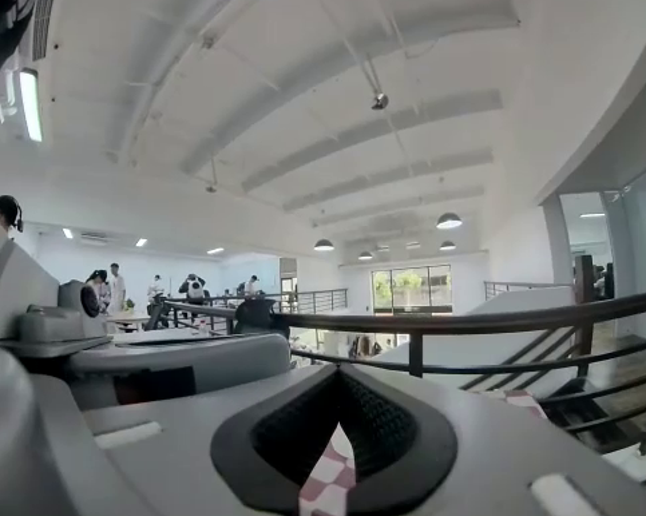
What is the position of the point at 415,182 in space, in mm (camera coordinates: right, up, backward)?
(2118, 1773, -4251)

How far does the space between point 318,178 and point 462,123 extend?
10.218ft

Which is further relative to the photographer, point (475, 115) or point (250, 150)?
point (250, 150)

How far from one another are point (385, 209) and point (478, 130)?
3011mm

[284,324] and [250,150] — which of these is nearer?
[284,324]

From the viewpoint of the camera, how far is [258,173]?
4.35 metres

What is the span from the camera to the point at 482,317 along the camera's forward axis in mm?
633

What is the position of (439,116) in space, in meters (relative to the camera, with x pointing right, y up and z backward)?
(1.731, 2.182, -2.435)

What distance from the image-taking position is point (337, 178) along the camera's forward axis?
4.54m

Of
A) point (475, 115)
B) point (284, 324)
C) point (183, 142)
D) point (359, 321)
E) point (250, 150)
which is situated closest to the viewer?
point (359, 321)

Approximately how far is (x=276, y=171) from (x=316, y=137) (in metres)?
1.26

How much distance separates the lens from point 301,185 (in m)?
4.79

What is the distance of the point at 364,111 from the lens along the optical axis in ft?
8.95

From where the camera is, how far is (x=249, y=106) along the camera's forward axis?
7.984ft

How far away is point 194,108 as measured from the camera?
2316mm

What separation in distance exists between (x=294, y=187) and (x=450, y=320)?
4.78 meters

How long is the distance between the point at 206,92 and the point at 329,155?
225.3 centimetres

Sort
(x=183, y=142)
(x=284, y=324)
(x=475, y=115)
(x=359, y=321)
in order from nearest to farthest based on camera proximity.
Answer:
(x=359, y=321) → (x=284, y=324) → (x=475, y=115) → (x=183, y=142)

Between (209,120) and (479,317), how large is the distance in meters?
3.86

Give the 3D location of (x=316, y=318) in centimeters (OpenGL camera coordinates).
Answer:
(-3.7, -31.9, -103.6)

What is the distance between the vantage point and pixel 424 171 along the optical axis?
375.5 centimetres

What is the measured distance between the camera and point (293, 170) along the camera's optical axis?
396.4 centimetres
